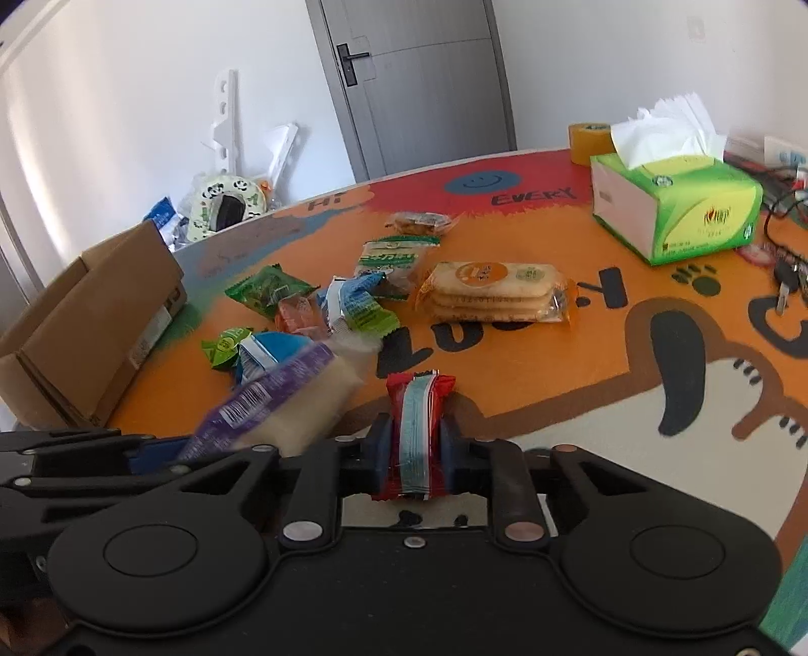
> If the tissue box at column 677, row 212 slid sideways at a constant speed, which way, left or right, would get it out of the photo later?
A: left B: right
A
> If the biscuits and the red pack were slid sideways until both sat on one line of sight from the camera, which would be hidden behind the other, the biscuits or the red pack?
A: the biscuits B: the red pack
A
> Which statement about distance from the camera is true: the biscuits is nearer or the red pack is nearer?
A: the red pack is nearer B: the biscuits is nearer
A
